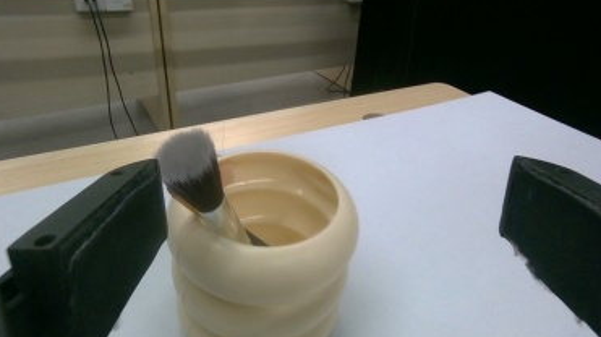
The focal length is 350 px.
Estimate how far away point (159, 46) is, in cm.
132.6
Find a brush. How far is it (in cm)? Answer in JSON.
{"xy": [187, 154], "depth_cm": 12.5}
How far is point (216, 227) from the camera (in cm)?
15.8
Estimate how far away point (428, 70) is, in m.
1.441
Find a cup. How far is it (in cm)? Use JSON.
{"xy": [258, 292], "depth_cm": 15.7}
